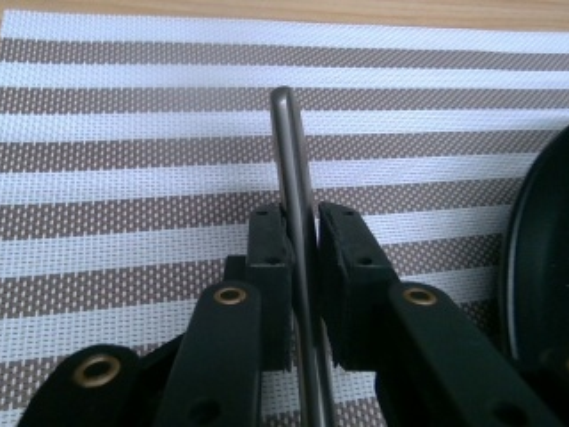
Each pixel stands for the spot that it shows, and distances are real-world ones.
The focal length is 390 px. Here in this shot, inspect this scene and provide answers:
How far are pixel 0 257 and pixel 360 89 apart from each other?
5.45 inches

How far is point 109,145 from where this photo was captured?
0.126m

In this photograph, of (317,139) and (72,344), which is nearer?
(72,344)

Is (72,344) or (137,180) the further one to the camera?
(137,180)

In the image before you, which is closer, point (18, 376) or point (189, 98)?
point (18, 376)

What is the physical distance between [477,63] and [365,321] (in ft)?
0.510

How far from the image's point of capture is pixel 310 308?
9.1cm

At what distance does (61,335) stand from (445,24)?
205mm

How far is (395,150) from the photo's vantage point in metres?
0.149

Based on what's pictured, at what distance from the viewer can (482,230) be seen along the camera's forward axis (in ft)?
0.468

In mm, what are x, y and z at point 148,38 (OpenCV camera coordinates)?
(-53, -68, 148)

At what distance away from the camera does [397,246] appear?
0.434 ft

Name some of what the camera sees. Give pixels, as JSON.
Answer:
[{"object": "thin metal utensil handle", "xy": [294, 178]}]

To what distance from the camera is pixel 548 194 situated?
0.408 ft

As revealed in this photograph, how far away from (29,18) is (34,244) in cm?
9.2

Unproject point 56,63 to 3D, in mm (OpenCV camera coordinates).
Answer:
(-82, -54, 135)

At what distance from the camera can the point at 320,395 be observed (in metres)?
0.086

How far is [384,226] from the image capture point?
0.441ft
